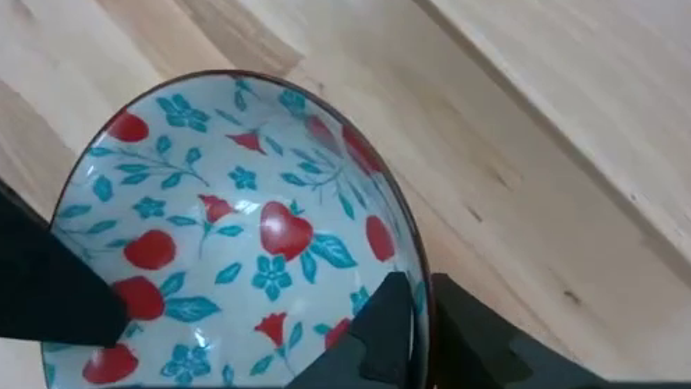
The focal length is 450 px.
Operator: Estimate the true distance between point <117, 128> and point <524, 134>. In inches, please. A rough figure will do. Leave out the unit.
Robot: 9
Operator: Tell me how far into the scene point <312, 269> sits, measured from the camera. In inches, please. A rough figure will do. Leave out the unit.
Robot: 6
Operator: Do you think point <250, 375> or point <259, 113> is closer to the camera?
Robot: point <259, 113>
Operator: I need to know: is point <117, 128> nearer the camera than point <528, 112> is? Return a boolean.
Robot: true
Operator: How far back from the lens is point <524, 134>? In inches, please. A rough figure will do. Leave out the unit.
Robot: 11
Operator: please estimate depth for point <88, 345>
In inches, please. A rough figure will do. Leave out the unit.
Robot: 5
